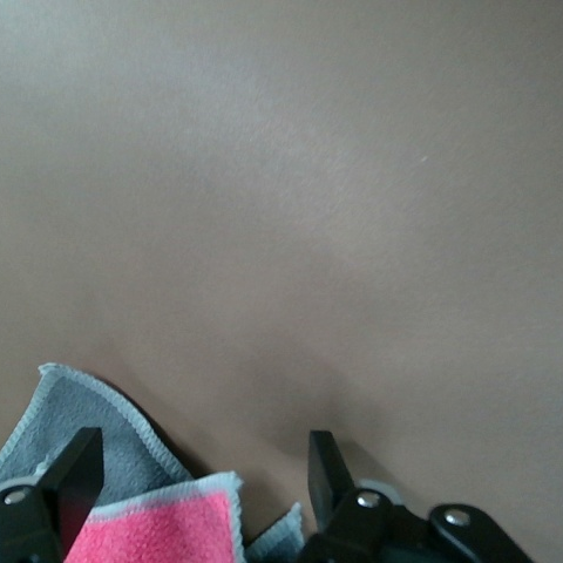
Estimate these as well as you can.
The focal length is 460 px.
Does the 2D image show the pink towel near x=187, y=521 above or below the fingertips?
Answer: Below
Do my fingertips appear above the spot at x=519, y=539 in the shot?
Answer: Yep
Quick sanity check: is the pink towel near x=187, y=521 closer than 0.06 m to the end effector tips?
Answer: Yep
